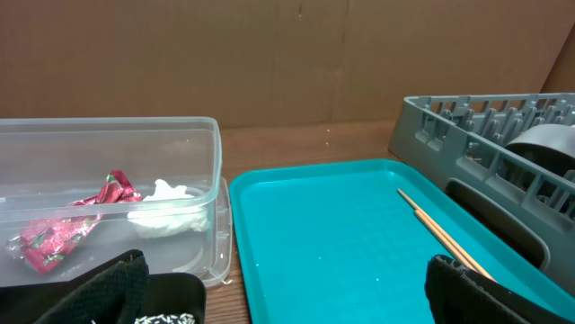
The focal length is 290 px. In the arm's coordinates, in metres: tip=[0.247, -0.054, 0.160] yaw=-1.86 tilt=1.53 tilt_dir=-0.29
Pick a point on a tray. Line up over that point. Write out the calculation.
Tray: pixel (338, 247)
Spot straight below the gripper: below the image
Error right in the image ≈ 0.071 m
Error up in the image ≈ 0.182 m
Image right, in the arm's axes = (cos(yaw), sin(yaw)) = (cos(-1.86), sin(-1.86)) = (-0.285, -0.958)
Image up, in the arm's axes = (-sin(yaw), cos(yaw)) = (0.958, -0.285)
Move = error right × image right + error up × image up = 0.071 × (-0.285, -0.958) + 0.182 × (0.958, -0.285) = (0.154, -0.120) m
New position = tip + move = (0.247, -0.054) + (0.154, -0.120) = (0.401, -0.174) m
Length of the move = √(0.154² + (-0.120)²) = 0.195 m
Lined up before the move (within 0.02 m)? 0.195 ≥ 0.02, so no
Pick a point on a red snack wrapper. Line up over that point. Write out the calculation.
Red snack wrapper: pixel (47, 241)
Spot straight below the gripper: below the image
Error right in the image ≈ -0.197 m
Error up in the image ≈ 0.116 m
Image right, in the arm's axes = (cos(yaw), sin(yaw)) = (cos(-1.86), sin(-1.86)) = (-0.285, -0.958)
Image up, in the arm's axes = (-sin(yaw), cos(yaw)) = (0.958, -0.285)
Move = error right × image right + error up × image up = -0.197 × (-0.285, -0.958) + 0.116 × (0.958, -0.285) = (0.167, 0.156) m
New position = tip + move = (0.247, -0.054) + (0.167, 0.156) = (0.414, 0.102) m
Length of the move = √(0.167² + 0.156²) = 0.229 m
Lined up before the move (within 0.02 m)? 0.229 ≥ 0.02, so no
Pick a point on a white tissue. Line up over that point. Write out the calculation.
White tissue: pixel (178, 220)
Spot straight below the gripper: below the image
Error right in the image ≈ -0.083 m
Error up in the image ≈ 0.119 m
Image right, in the arm's axes = (cos(yaw), sin(yaw)) = (cos(-1.86), sin(-1.86)) = (-0.285, -0.958)
Image up, in the arm's axes = (-sin(yaw), cos(yaw)) = (0.958, -0.285)
Move = error right × image right + error up × image up = -0.083 × (-0.285, -0.958) + 0.119 × (0.958, -0.285) = (0.138, 0.046) m
New position = tip + move = (0.247, -0.054) + (0.138, 0.046) = (0.385, -0.008) m
Length of the move = √(0.138² + 0.046²) = 0.145 m
Lined up before the move (within 0.02 m)? 0.145 ≥ 0.02, so no
